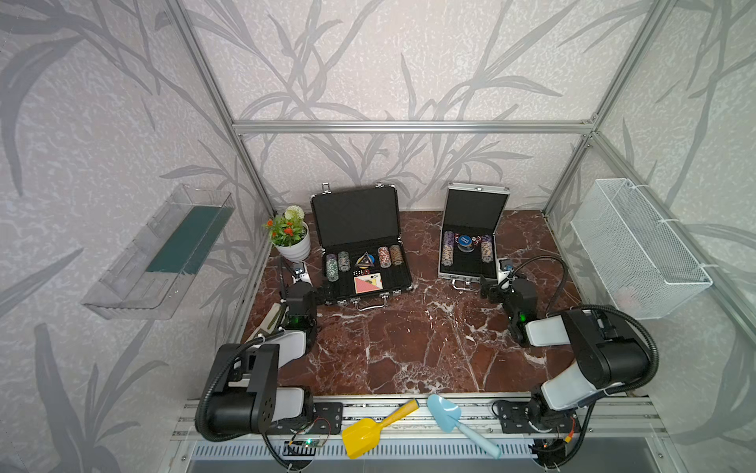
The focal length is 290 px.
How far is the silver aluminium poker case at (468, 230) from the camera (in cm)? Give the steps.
Actual size ≈ 21.2 cm
Edge pixels: (441, 225), (495, 234)
Size in pixels = √((495 − 441)² + (234 − 225)²) = 55 px
Depth = focal length × actual size / size in pixels = 290 × 21.2 / 55 = 111.8 cm
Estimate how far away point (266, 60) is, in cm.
82.2
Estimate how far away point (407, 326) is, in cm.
91.1
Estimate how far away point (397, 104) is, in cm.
92.5
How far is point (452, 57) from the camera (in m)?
0.82
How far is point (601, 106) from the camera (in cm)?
91.1
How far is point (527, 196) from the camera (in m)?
1.22
